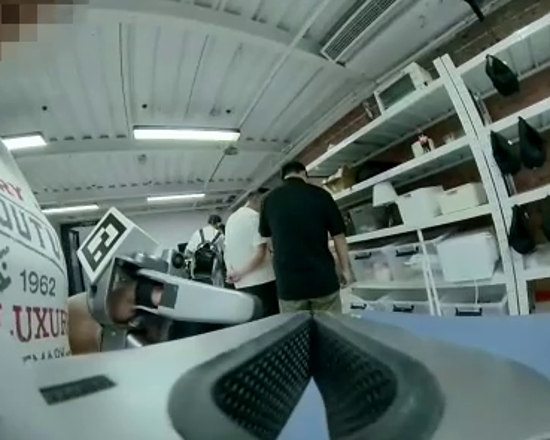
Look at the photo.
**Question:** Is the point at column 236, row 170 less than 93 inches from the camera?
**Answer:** No.

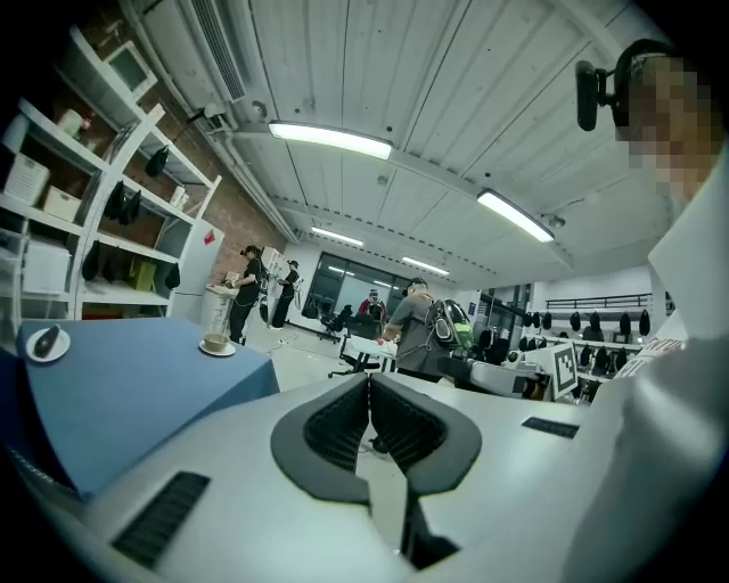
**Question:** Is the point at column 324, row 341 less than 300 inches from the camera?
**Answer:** Yes.

